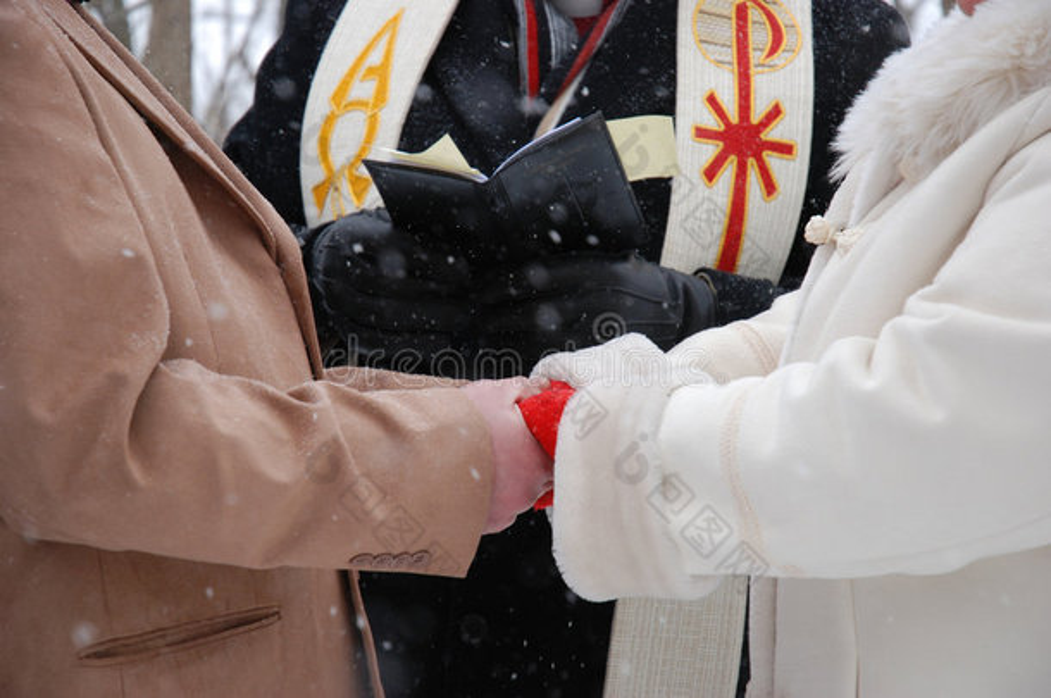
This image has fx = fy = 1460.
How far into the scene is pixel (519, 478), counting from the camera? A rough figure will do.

93 cm.

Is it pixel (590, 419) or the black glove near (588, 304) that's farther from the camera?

That's the black glove near (588, 304).

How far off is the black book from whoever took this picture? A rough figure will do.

About 108 cm.

